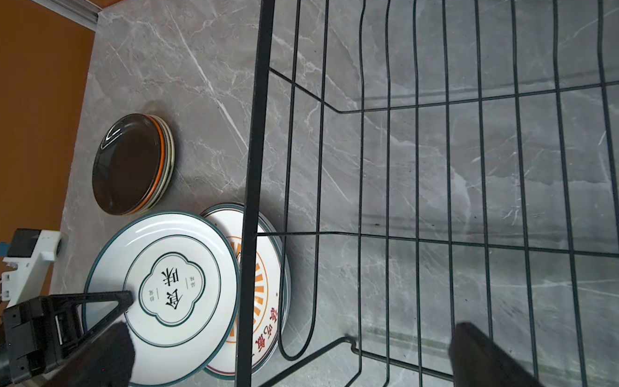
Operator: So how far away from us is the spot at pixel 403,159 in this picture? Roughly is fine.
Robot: approx. 32 cm
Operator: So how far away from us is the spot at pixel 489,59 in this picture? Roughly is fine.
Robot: approx. 29 cm
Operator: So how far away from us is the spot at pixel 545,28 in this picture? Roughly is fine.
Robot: approx. 27 cm
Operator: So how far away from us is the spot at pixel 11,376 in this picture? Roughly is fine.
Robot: approx. 29 cm
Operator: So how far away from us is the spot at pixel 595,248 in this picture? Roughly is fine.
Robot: approx. 25 cm
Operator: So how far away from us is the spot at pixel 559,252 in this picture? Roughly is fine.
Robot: approx. 26 cm
